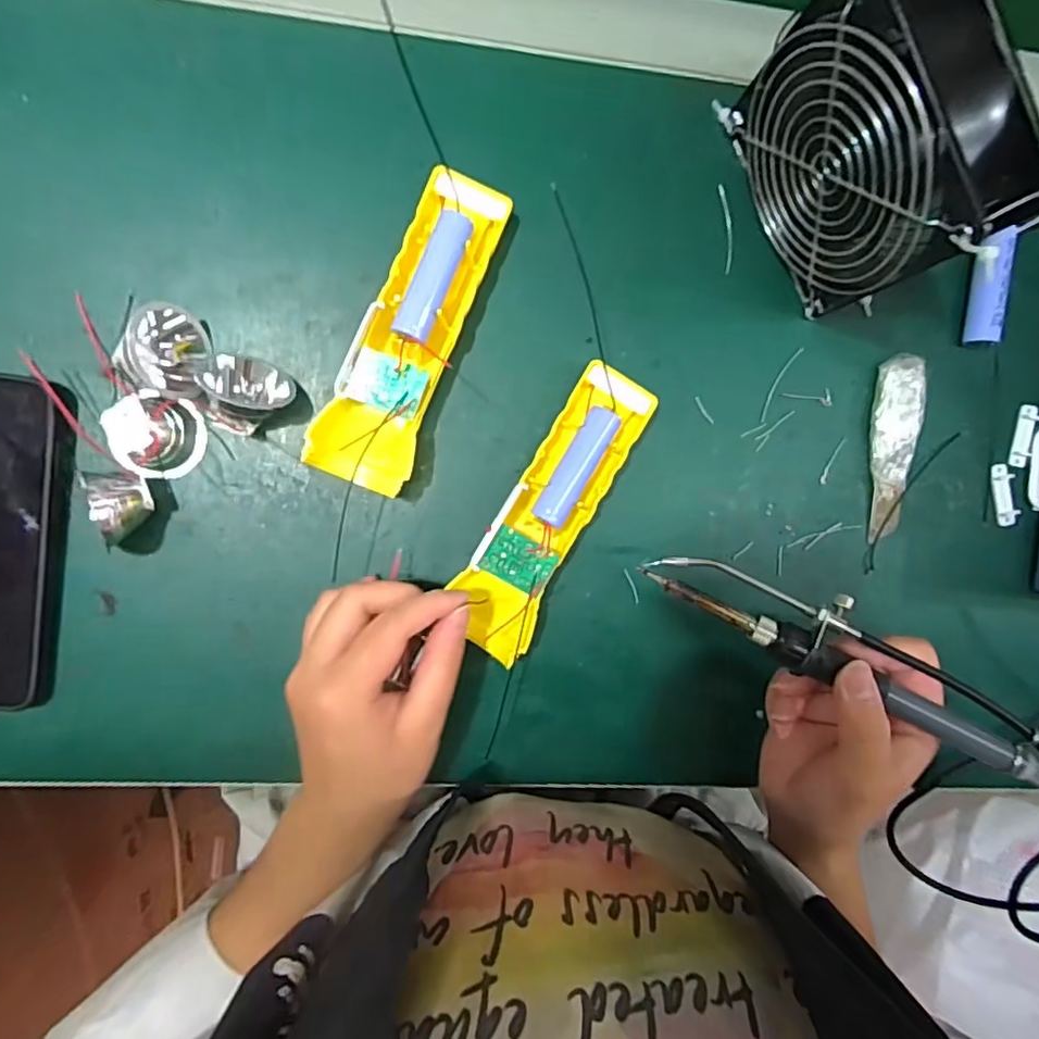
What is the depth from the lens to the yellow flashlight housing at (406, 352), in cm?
31.4
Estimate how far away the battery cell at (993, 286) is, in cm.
35.4
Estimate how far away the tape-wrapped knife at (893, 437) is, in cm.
35.9
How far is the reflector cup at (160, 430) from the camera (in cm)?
30.4
